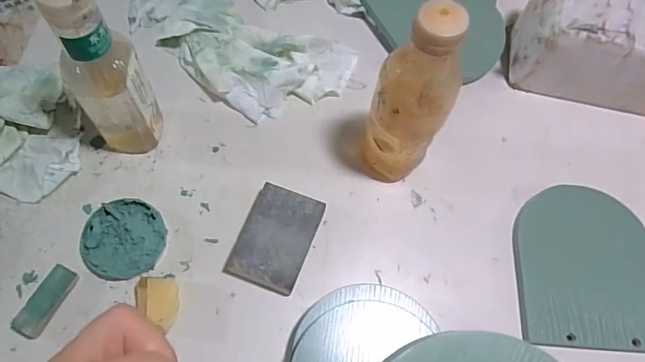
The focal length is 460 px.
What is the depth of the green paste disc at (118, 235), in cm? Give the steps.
Edges: (79, 240), (166, 240)
Actual span ≈ 8.8 cm
Apparent span = 166 − 79 = 87 px
Depth = focal length × actual span ÷ apparent span = 460 × 8.8 ÷ 87 = 46.5 cm
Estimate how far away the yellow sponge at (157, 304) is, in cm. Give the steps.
Edges: (165, 276), (165, 333)
Actual span ≈ 5.5 cm
Apparent span = 333 − 276 = 57 px
Depth = focal length × actual span ÷ apparent span = 460 × 5.5 ÷ 57 = 44.4 cm
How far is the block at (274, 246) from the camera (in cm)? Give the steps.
Edges: (294, 191), (255, 285)
Actual span ≈ 10.3 cm
Apparent span = √((294 − 255)² + (285 − 191)²) = 102 px
Depth = focal length × actual span ÷ apparent span = 460 × 10.3 ÷ 102 = 46.5 cm
